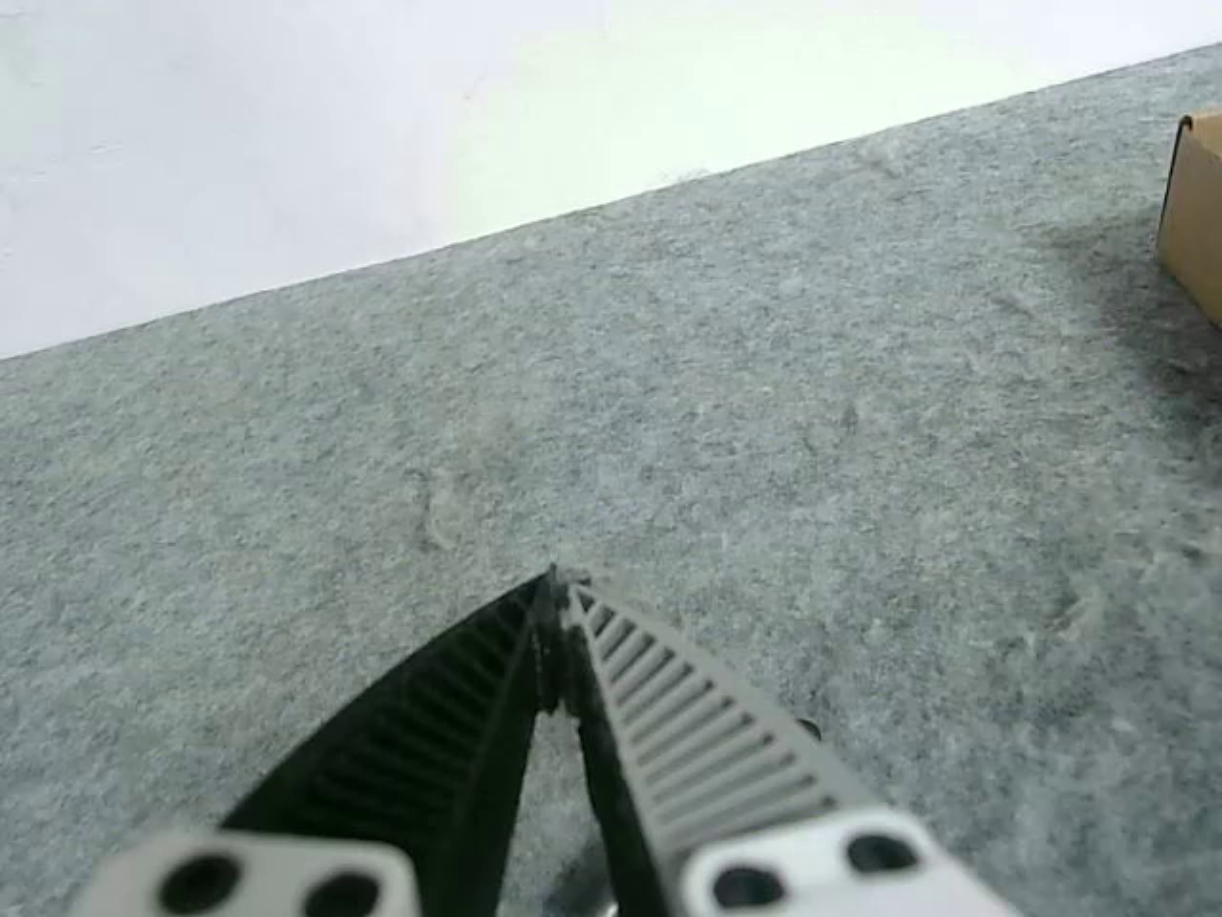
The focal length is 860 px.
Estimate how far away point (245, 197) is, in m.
0.429
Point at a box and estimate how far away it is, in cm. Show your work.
Position in the image: (1190, 230)
Endpoints: (1189, 117), (1189, 291)
Size in the image = 291 - 117 = 174 px
True size ~ 5.4 cm
Distance from the camera = focal length * true size / size in the image = 860 * 5.4 / 174 = 26.7 cm
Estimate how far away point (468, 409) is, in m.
0.337
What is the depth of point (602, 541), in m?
0.268
